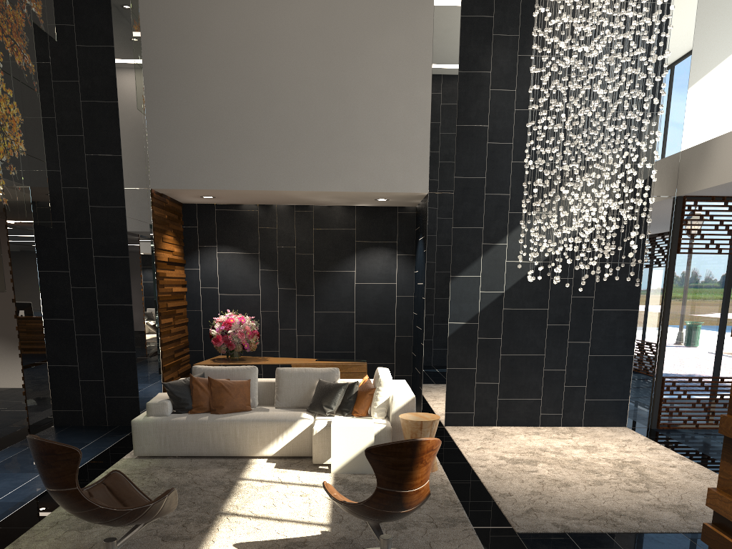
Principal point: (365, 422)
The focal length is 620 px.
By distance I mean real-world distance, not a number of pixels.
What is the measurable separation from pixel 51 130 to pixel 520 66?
531cm

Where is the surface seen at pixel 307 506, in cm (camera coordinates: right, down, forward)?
(-47, 67, 493)

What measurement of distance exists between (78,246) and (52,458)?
478 centimetres

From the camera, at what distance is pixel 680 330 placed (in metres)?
7.62

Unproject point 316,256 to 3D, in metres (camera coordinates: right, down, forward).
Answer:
(-0.69, -2.30, 8.55)

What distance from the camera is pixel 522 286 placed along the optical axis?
7451mm

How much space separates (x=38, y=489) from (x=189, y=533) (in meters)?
1.83

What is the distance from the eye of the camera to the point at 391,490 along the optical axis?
3474mm

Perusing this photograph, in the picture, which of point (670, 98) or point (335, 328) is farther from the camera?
point (335, 328)

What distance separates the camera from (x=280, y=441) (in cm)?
620

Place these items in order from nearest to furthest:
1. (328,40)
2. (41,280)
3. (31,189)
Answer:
(31,189)
(328,40)
(41,280)

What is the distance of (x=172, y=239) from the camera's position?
7926 millimetres

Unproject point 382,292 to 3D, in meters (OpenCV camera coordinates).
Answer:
(0.23, -1.83, 8.69)

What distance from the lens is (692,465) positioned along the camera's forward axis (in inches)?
244

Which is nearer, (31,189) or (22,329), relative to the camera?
(31,189)

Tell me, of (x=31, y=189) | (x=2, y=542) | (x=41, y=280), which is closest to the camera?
(x=2, y=542)

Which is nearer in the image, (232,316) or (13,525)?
(13,525)

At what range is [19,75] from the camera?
5087mm

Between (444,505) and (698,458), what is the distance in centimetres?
324

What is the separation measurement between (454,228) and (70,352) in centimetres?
485

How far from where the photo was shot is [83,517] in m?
3.54

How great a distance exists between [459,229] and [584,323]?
6.33 feet

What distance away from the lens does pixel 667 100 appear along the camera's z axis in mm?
7039
